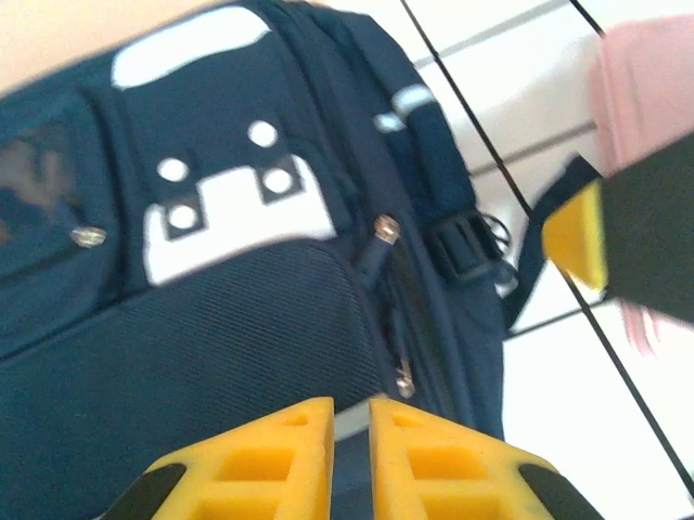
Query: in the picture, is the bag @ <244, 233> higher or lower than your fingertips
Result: Higher.
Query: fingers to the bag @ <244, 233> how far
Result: 6.4 inches.
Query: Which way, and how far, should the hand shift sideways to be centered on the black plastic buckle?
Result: Right 2.3 inches.
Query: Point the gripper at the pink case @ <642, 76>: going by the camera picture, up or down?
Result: Up.
